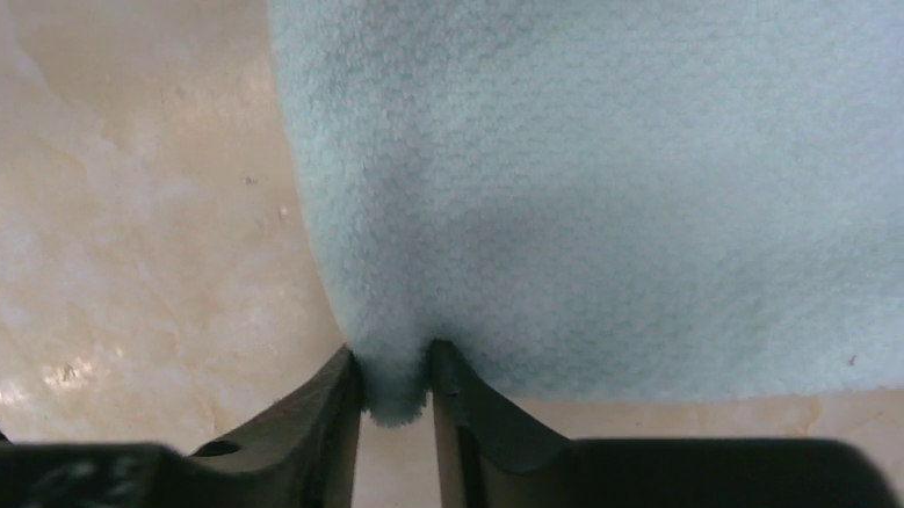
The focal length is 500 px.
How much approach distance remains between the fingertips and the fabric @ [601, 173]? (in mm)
About 20 millimeters along the axis.
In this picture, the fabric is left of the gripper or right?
Confirmed: right.
